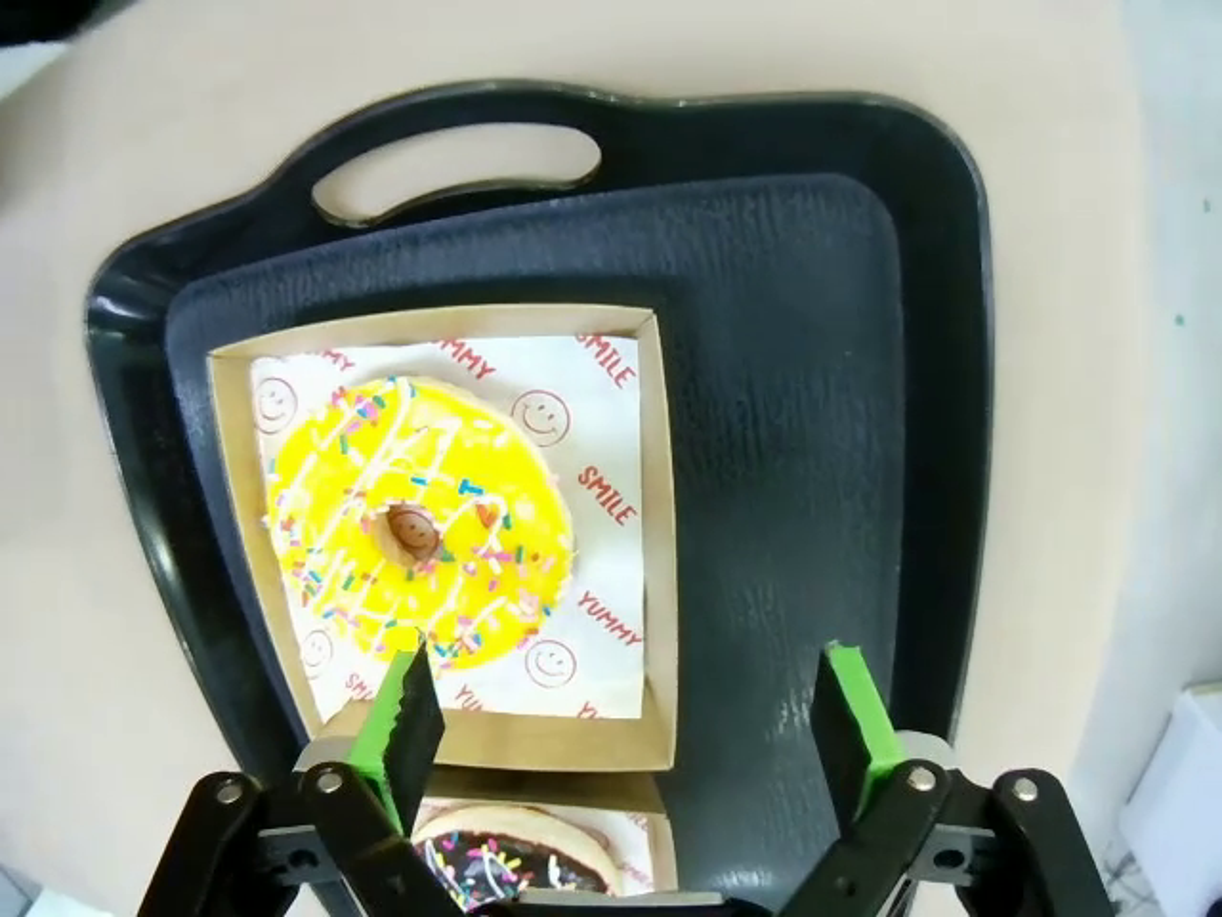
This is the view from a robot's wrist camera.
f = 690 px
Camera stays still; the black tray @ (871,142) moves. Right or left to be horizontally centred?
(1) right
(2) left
2
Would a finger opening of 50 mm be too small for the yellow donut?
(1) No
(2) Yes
2
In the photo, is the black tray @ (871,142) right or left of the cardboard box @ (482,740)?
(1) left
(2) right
2
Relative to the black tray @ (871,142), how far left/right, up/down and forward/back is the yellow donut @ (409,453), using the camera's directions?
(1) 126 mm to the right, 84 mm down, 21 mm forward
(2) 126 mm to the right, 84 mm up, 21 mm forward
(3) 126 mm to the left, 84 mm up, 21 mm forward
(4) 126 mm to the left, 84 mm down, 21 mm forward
4
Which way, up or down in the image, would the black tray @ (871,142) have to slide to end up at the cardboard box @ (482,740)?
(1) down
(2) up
1
